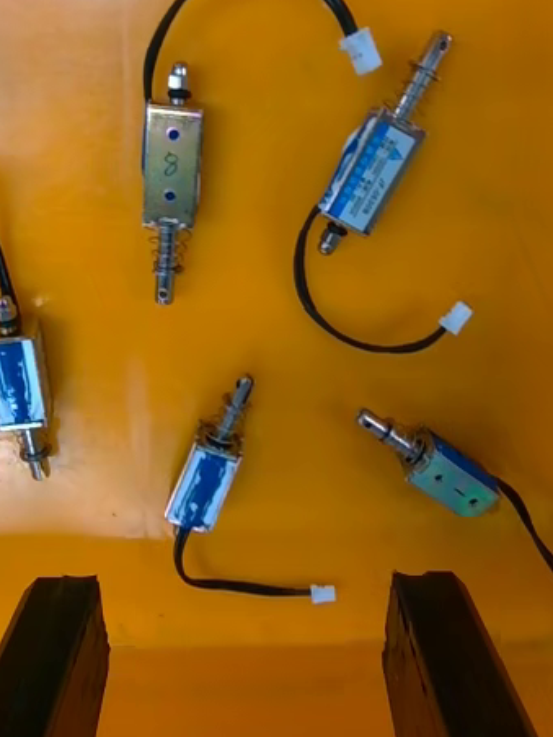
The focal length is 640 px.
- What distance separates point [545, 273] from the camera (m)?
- 0.188 m
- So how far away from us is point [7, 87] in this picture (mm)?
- 153 mm
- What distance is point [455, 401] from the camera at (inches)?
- 8.1 in
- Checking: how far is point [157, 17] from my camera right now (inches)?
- 5.8 in
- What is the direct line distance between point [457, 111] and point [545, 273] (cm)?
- 5.5 cm
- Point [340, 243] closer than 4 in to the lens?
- No
